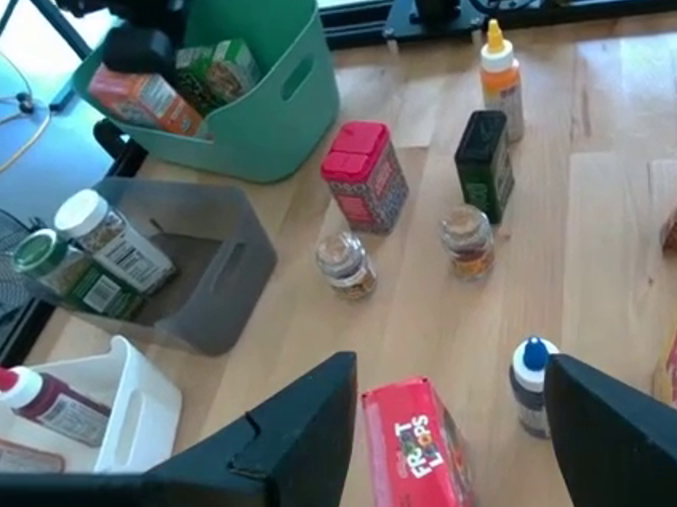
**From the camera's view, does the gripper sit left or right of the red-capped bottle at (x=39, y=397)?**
Right

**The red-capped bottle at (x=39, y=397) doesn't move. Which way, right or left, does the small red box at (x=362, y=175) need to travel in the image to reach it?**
Left

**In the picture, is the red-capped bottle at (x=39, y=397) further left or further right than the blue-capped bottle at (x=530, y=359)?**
Left

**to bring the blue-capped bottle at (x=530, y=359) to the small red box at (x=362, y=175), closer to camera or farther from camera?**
Farther

